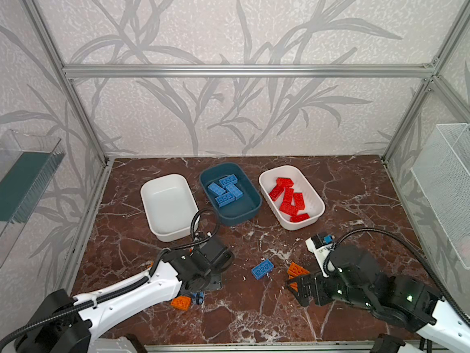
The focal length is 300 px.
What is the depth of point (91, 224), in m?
1.05
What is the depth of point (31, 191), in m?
0.66
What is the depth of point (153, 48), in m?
0.92
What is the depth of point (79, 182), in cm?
111.1
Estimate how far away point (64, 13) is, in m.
0.84
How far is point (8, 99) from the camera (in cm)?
76.2
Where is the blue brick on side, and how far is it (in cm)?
(231, 179), 112.8 cm
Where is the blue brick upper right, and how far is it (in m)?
(214, 187), 1.106 m
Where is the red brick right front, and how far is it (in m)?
(276, 191), 1.095 m
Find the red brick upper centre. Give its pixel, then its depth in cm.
(281, 183), 109.6 cm
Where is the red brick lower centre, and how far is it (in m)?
(286, 206), 1.055 m
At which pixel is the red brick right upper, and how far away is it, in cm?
(299, 202), 107.0 cm
